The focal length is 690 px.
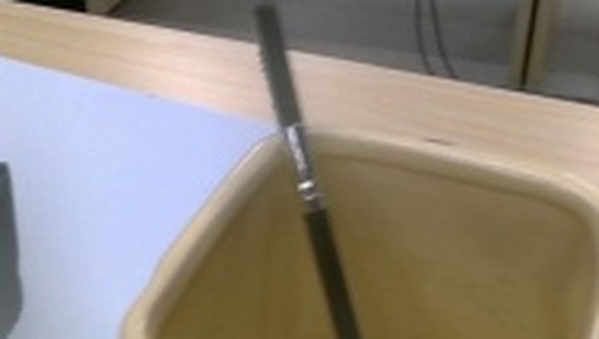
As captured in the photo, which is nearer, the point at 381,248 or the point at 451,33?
the point at 381,248

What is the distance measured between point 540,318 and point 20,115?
304mm

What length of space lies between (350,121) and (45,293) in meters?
0.189

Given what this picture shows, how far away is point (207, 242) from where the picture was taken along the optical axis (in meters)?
0.143

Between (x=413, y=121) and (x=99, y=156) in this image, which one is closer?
(x=99, y=156)

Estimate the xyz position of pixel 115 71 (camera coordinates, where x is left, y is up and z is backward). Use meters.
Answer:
(0.122, 0.065, -0.448)

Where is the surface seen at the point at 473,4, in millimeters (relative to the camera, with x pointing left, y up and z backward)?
(-366, 349, -1474)

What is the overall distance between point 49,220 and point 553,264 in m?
0.227

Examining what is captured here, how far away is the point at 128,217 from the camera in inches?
12.09

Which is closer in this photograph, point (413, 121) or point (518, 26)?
point (413, 121)

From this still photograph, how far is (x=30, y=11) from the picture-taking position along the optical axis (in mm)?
529

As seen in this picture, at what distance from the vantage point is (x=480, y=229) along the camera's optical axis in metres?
0.165

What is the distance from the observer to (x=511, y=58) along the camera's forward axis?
59.84 inches

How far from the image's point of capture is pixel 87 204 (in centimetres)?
31.5

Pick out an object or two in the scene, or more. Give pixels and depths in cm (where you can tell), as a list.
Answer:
- thin brush (324, 248): 16.1 cm
- cup (375, 327)

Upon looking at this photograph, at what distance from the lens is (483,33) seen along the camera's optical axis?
1510 millimetres

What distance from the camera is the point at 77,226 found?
0.304m
